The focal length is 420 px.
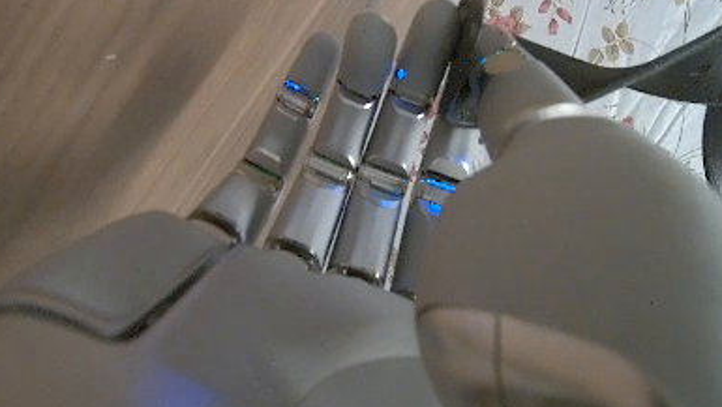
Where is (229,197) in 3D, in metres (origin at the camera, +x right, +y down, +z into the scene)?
(-0.035, -0.002, 0.114)

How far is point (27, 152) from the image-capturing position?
13.6 centimetres

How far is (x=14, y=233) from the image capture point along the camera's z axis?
0.154m

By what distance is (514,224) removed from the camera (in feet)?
0.196

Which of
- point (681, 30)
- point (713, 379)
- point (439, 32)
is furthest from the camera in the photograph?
point (681, 30)

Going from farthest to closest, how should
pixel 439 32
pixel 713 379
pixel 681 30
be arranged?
pixel 681 30
pixel 439 32
pixel 713 379

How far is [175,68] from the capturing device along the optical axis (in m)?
0.170

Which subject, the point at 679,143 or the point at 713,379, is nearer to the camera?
the point at 713,379

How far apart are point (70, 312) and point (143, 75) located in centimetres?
12.4

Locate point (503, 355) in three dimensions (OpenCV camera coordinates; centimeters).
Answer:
(1.8, 1.8, 5.4)

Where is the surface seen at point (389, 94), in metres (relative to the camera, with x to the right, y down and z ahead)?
(0.009, -0.032, 0.129)

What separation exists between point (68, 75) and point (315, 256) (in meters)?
0.093

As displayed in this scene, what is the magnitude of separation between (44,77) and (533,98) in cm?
13.5

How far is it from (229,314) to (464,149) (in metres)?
0.087

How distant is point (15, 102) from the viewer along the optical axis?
0.120 metres

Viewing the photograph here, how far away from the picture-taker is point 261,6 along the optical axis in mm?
193

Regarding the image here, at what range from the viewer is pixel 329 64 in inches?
5.42

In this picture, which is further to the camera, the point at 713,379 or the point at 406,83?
the point at 406,83

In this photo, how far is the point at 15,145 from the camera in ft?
0.428

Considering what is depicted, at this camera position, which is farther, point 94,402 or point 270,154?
point 270,154

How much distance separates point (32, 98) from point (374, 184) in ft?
0.338

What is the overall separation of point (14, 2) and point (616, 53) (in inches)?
25.83

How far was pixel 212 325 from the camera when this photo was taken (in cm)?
6.2
